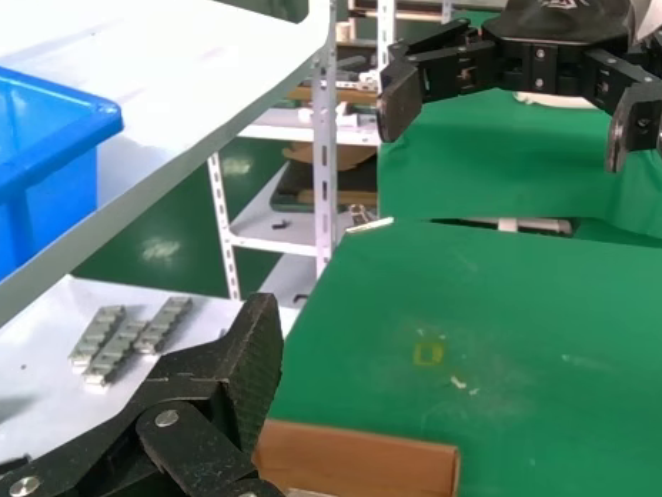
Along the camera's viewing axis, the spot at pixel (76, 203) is 0.36 m out.
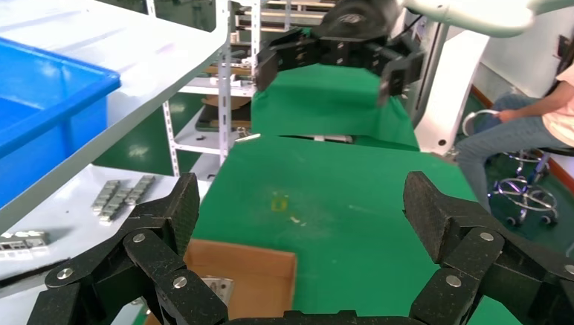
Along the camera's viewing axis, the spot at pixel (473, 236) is 0.10 m out.
